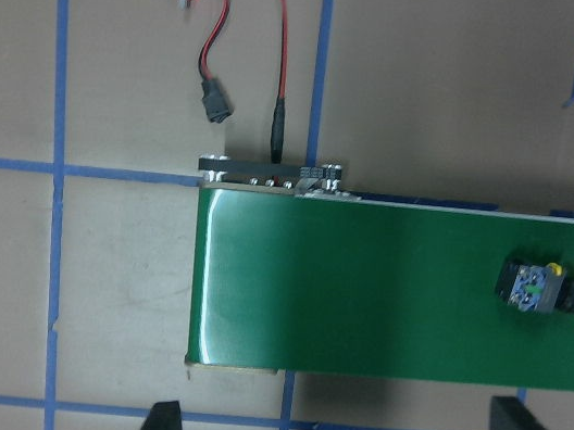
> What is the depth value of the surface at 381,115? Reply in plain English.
Relative to the camera, the surface at 381,115 sits at a depth of 482 mm.
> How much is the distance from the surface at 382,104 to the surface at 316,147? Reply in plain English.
In the real scene, the surface at 382,104 and the surface at 316,147 are separated by 73 mm, point to point.
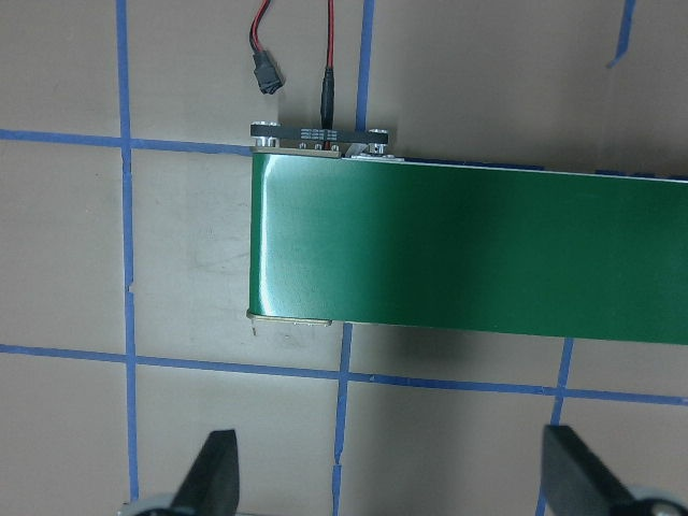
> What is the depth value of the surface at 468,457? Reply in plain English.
Relative to the camera, the surface at 468,457 sits at a depth of 574 mm.
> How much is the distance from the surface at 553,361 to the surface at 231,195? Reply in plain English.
In the real scene, the surface at 553,361 and the surface at 231,195 are separated by 390 mm, point to point.
